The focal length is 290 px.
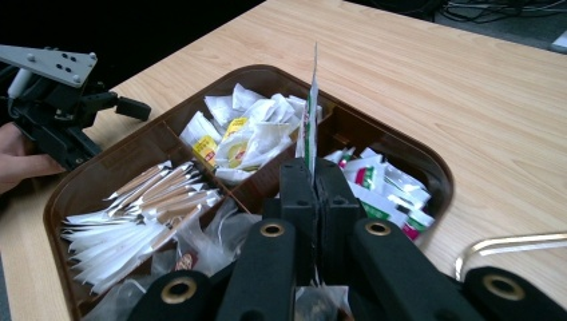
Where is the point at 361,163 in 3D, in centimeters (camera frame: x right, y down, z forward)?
(6.5, 0.3, 23.9)

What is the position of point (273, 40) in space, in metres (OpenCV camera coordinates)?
(-0.016, -0.195, 0.474)

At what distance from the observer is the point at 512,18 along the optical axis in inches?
56.08

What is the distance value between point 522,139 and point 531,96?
0.066m

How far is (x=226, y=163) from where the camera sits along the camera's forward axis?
266 millimetres

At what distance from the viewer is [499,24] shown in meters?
1.418

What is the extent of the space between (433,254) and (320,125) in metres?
0.142

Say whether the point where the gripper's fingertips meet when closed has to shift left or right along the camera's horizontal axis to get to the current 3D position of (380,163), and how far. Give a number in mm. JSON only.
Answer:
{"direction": "right", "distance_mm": 67}

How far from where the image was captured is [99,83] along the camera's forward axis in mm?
364

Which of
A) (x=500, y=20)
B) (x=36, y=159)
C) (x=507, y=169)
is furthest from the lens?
(x=500, y=20)

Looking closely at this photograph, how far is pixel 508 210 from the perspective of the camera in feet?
0.778

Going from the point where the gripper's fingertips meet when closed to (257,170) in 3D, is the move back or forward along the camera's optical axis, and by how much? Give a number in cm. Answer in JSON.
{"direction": "forward", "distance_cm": 12.7}

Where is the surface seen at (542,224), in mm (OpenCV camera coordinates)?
(203, 50, 226)

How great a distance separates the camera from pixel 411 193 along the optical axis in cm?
22.3

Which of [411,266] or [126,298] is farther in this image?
[126,298]

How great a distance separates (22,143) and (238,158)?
22.3cm

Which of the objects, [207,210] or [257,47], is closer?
[207,210]

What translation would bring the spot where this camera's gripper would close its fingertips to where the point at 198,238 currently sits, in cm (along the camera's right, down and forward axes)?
(-6.9, 5.0, 9.6)

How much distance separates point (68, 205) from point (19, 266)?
9.8 cm

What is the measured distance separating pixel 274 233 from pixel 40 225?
1.191 ft

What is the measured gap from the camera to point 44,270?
0.912 feet

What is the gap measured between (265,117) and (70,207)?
19.6 centimetres

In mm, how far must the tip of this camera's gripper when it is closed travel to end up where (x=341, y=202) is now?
35

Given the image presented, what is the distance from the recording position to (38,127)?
279mm

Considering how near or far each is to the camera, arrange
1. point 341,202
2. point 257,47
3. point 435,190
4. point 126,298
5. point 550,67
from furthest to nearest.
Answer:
point 257,47, point 550,67, point 435,190, point 126,298, point 341,202

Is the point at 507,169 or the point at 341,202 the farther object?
the point at 507,169

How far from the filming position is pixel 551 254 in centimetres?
21.1
